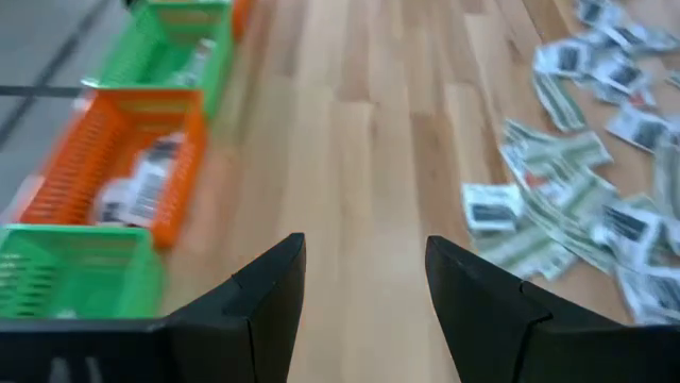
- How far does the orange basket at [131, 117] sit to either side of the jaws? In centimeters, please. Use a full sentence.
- Measured left/right from the fingertips, the orange basket at [131, 117] sits 22.9 cm to the left.
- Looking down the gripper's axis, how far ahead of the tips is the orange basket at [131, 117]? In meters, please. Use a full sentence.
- In the pointing direction, the distance still to close between the jaws and the orange basket at [131, 117] is 0.262 m.
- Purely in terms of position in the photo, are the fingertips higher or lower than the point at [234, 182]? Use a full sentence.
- In the photo, the fingertips appear lower than the point at [234, 182].
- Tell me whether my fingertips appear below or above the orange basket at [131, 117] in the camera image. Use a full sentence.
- The fingertips appear below the orange basket at [131, 117] in the camera image.
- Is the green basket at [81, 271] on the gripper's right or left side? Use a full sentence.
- In the photo, the green basket at [81, 271] is found to the left of the gripper.
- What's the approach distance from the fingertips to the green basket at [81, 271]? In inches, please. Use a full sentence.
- Depth-wise, along the approach, the green basket at [81, 271] lies in front of the fingers by 5.9 in.
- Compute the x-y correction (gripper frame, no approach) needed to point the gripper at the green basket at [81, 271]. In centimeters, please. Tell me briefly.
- It's 23.1 cm to the left and 10.4 cm down.
